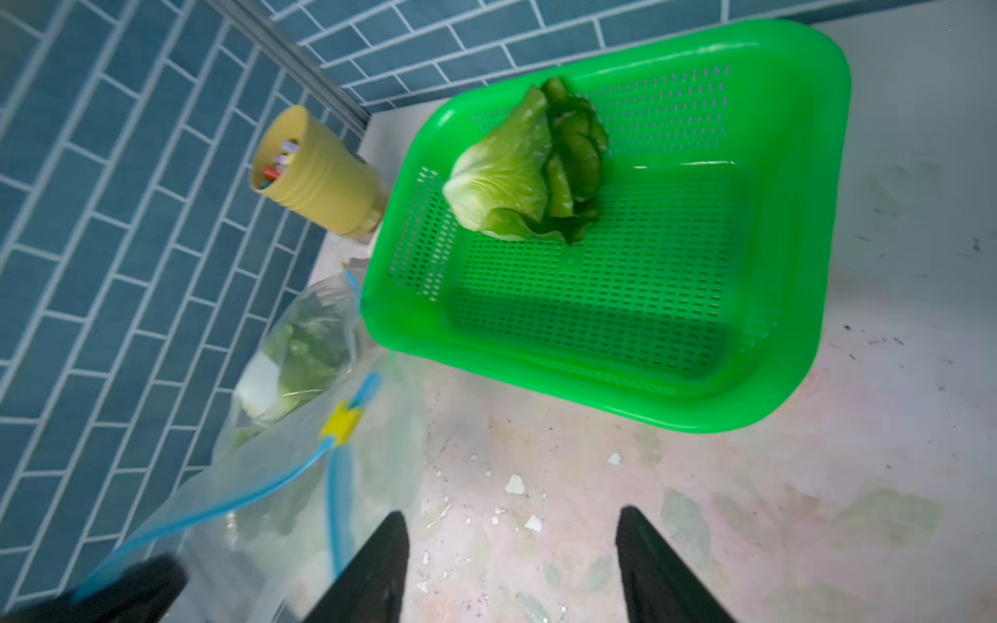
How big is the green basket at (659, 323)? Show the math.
Real size ≈ 37.2 cm
Edges: (397, 184), (830, 238)
Size in the image = sqrt((830 - 397)^2 + (238 - 184)^2) = 436 px
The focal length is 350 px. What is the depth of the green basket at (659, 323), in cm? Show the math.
Depth = focal length * real size / size in the image = 350 * 37.2 / 436 = 29.9 cm
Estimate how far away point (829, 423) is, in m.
0.243
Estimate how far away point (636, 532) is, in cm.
8.2
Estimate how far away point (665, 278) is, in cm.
31.8
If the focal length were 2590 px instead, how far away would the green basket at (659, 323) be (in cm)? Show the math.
Depth = focal length * real size / size in the image = 2590 * 37.2 / 436 = 221.0 cm
